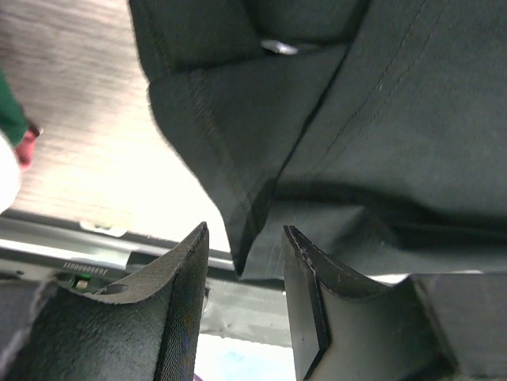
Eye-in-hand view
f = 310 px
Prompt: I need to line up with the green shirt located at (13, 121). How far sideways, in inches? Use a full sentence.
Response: With respect to the gripper tips, the lateral displacement of the green shirt located at (13, 121) is 3.6 inches to the left.

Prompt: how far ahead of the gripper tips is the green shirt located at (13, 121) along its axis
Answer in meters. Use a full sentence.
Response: The gripper's remaining advance to be level with the green shirt located at (13, 121) is 0.018 meters.

